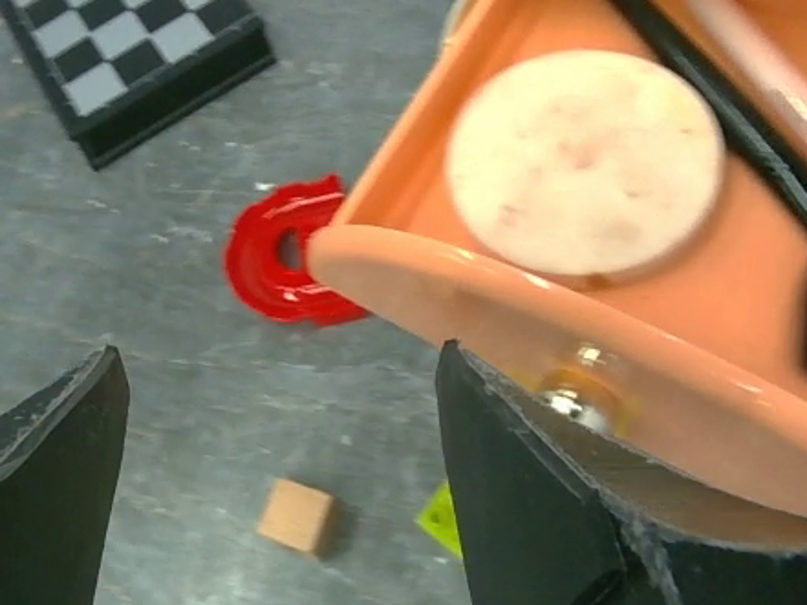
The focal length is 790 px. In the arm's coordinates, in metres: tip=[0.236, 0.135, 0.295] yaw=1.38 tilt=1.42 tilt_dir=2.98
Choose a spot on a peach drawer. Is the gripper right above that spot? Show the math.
Peach drawer: at (688, 403)
Going straight down, the gripper lands at: (411, 596)
Gap right in the picture ≈ 0.087 m
Gap up in the picture ≈ 0.008 m
Picture right, in the arm's axes = (cos(yaw), sin(yaw)) = (cos(1.38), sin(1.38)) = (0.190, 0.982)
Picture up, in the arm's axes = (-sin(yaw), cos(yaw)) = (-0.982, 0.190)
Move = gap right * picture right + gap up * picture up = 0.087 * (0.190, 0.982) + 0.008 * (-0.982, 0.190) = (0.009, 0.087) m
Target = tip + move = (0.236, 0.135) + (0.009, 0.087) = (0.245, 0.222) m
Distance to move = sqrt(0.009^2 + 0.087^2) = 0.087 m
Lined up (within 0.02 m)? 0.087 >= 0.02, so no
